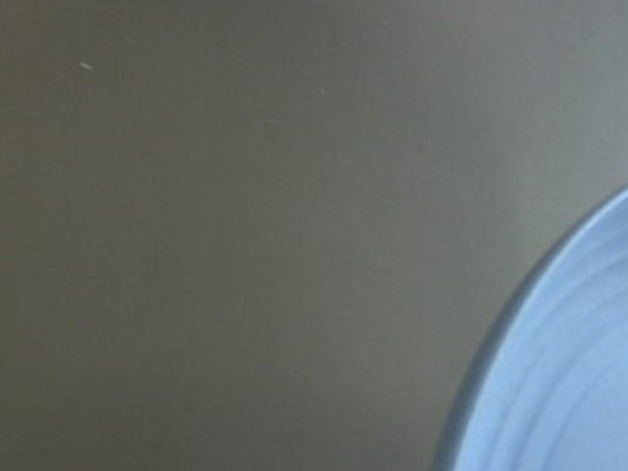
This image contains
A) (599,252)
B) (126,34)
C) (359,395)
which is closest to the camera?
(599,252)

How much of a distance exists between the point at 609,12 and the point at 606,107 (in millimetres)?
48

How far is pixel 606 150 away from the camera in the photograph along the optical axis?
361 millimetres

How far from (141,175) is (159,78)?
38 millimetres

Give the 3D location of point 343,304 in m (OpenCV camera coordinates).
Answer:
(0.012, 0.028, 0.311)

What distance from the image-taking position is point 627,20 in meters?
0.369

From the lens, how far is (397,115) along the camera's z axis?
12.72 inches

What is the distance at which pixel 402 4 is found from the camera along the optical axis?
0.326m

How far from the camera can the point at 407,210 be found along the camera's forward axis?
12.70 inches

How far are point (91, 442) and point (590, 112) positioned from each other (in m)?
0.266

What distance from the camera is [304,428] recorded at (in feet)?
0.993

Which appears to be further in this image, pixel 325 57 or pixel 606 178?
pixel 606 178

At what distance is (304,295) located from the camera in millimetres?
305

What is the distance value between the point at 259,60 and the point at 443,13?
0.294 feet

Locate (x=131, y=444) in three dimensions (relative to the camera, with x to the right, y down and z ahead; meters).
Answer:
(-0.067, 0.077, 0.279)

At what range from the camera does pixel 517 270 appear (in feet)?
1.116

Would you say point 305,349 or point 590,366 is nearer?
point 590,366

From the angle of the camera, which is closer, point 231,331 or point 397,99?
point 231,331

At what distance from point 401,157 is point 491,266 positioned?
66 millimetres

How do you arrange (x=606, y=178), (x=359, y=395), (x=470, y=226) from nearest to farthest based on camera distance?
1. (x=359, y=395)
2. (x=470, y=226)
3. (x=606, y=178)

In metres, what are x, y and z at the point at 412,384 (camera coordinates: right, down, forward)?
(0.042, 0.064, 0.320)

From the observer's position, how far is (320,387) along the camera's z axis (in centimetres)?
30.6

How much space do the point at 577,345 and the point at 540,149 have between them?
169 millimetres
